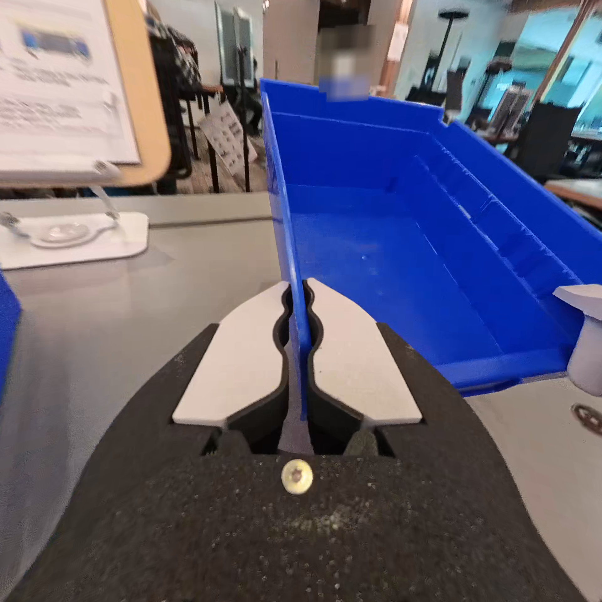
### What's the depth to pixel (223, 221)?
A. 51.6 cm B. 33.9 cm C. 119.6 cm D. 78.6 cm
A

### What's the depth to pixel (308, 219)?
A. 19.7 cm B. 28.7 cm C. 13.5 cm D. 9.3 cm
B

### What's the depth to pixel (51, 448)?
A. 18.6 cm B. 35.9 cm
A

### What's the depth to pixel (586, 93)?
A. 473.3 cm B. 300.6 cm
A

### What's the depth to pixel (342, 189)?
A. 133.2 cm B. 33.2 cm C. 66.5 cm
B

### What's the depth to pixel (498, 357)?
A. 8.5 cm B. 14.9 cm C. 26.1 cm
B

